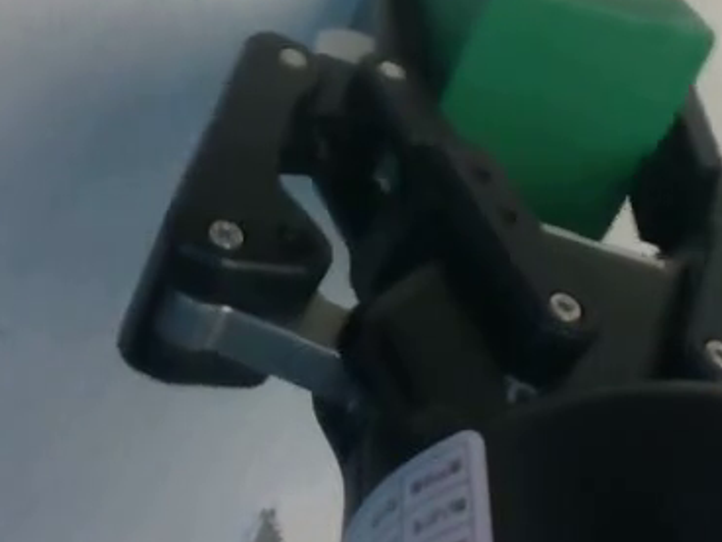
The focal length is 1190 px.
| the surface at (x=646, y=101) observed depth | 0.205 m |
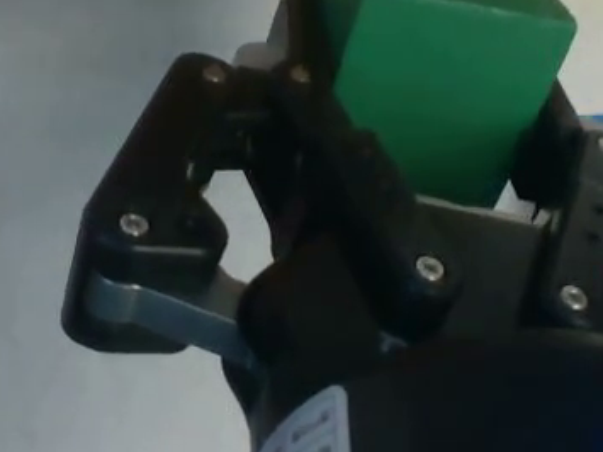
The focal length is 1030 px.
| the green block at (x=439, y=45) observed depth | 0.197 m |
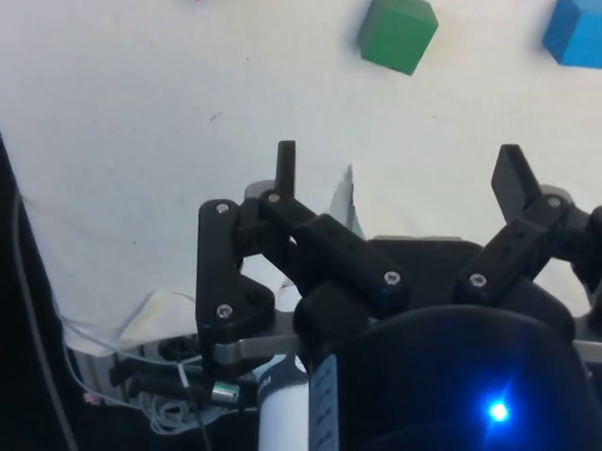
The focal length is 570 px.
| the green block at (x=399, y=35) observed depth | 0.476 m |
